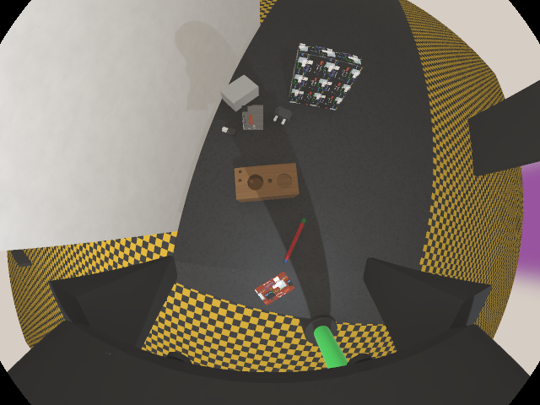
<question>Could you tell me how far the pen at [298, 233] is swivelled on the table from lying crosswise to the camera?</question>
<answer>about 66°</answer>
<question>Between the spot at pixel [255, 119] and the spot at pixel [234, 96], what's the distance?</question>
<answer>about 82 mm</answer>
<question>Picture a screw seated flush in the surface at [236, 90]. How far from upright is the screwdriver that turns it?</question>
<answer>about 0°</answer>
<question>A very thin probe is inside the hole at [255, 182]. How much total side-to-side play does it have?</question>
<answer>about 33 mm</answer>
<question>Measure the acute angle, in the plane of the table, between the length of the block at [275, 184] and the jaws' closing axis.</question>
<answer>about 6°</answer>
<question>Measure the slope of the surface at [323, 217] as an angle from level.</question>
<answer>about 0°</answer>
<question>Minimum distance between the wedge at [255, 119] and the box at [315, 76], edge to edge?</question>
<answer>about 84 mm</answer>
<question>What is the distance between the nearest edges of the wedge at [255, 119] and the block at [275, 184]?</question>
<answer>about 116 mm</answer>
